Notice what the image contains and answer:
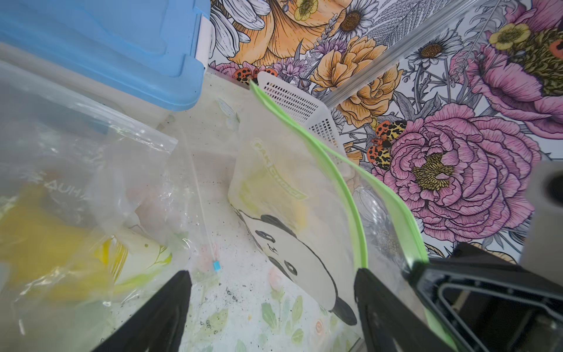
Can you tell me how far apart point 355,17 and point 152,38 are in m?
0.525

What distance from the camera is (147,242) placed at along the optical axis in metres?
0.214

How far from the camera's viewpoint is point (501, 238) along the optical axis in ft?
1.538

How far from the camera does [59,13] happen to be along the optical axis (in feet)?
0.534

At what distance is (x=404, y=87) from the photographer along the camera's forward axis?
0.635 m

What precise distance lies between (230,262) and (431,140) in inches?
24.64

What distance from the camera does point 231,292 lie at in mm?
353

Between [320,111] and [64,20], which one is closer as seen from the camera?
[64,20]

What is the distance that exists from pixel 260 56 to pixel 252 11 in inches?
4.63

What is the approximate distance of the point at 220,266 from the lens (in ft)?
1.167

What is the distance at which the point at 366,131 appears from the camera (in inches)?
28.11

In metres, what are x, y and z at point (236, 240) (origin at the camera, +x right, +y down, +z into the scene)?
(-0.079, 0.133, 0.397)

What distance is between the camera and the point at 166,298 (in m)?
0.075

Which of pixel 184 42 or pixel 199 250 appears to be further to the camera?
pixel 199 250

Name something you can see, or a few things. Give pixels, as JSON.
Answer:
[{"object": "panda-printed bag wall", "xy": [289, 244]}]

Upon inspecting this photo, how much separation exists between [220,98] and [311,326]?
557mm

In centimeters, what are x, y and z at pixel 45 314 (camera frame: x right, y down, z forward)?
(-24.5, 14.4, 21.0)

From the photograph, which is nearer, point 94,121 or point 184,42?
point 94,121
